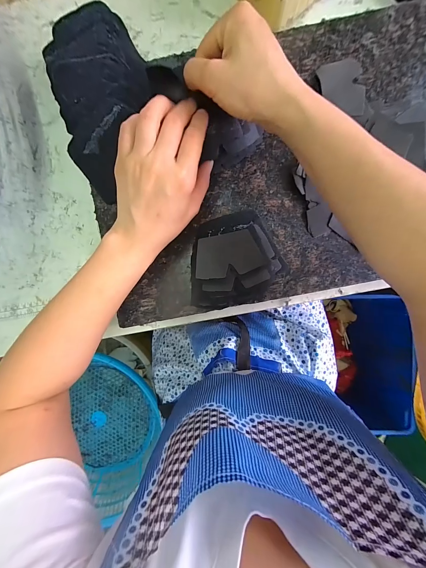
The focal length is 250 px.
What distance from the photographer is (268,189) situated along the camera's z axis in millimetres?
340

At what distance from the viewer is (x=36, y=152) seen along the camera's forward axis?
0.370m

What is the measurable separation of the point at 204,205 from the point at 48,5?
0.375m

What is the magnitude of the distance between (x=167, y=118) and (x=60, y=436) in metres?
0.321

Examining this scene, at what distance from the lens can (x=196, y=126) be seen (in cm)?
24.0

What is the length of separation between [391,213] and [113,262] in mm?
250

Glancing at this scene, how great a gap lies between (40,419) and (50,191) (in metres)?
0.311

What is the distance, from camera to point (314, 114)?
0.192 metres

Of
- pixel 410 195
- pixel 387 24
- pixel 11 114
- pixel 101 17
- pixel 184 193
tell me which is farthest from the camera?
pixel 11 114

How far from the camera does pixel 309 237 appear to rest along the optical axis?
0.340m

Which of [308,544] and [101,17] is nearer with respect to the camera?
[308,544]

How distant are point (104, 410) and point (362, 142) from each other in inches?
38.59

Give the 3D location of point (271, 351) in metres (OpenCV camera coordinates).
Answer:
(0.098, 0.115, 0.414)

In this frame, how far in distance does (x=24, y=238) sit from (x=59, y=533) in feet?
1.187

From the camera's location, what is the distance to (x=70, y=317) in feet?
0.787

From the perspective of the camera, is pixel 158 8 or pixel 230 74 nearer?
pixel 230 74

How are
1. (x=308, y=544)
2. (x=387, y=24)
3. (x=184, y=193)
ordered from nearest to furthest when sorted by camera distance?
(x=308, y=544), (x=184, y=193), (x=387, y=24)

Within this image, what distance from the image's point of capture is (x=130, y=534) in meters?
0.178

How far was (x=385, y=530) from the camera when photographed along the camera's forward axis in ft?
0.513

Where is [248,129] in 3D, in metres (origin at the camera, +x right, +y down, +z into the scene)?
(0.043, -0.186, 0.295)

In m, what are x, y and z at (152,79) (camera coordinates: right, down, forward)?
(-0.060, -0.202, 0.242)

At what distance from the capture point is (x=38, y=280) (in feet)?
1.228

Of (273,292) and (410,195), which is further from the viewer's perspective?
(273,292)
